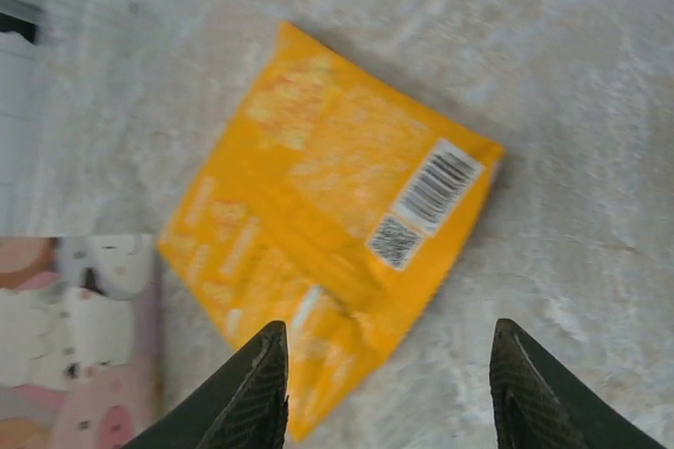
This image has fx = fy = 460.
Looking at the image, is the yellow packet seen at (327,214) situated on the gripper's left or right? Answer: Left
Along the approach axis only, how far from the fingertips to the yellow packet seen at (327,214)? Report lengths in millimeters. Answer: About 78 millimeters
